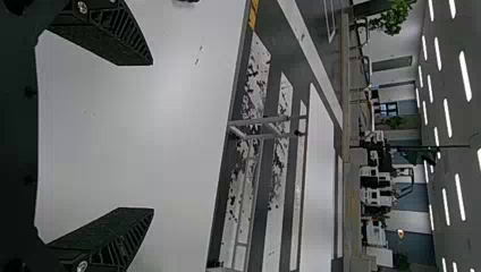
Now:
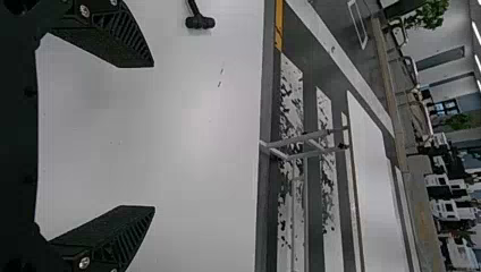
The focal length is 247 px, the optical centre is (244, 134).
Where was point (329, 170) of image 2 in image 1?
[281, 153]
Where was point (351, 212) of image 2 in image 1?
[294, 193]
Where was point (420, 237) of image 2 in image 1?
[347, 218]
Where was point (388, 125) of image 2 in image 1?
[339, 117]
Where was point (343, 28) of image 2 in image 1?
[315, 18]
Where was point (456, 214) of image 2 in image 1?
[378, 201]
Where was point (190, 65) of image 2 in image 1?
[170, 38]
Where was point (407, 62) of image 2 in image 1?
[365, 62]
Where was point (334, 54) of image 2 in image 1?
[302, 42]
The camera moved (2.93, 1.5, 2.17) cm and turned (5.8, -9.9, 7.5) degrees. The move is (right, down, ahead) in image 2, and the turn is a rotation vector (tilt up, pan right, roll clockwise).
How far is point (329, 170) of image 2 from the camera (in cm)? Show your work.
Match in image 1: (281, 153)
Lens distortion: small
Corrected for the turn = (281, 153) rotated by (-5.8, 9.9, -7.5) degrees = (331, 172)
Shift in x = 331 - 329 = 2 px, too small to triangulate
Depth by eye ≈ 267.8 cm
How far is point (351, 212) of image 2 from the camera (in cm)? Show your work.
Match in image 1: (294, 193)
Lens distortion: small
Corrected for the turn = (294, 193) rotated by (-5.8, 9.9, -7.5) degrees = (353, 214)
Shift in x = 353 - 351 = 2 px, too small to triangulate
Depth by eye ≈ 288.0 cm
